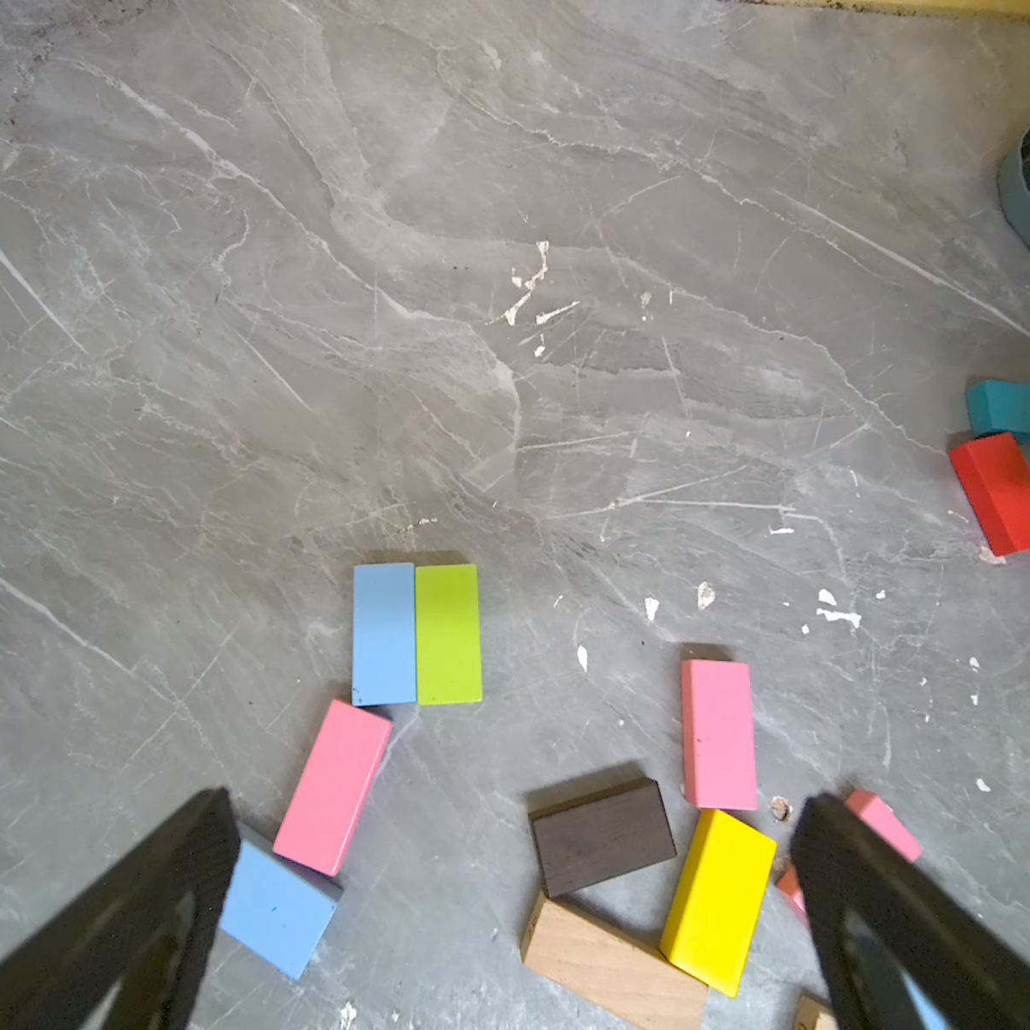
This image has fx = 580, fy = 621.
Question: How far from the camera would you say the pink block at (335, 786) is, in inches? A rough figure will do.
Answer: 10 in

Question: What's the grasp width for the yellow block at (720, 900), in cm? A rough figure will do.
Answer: 4 cm

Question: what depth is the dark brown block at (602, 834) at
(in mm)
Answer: 252 mm

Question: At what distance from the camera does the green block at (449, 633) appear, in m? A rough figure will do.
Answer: 0.27 m

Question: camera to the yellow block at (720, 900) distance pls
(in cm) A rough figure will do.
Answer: 25 cm

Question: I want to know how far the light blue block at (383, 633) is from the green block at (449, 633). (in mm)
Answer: 31 mm

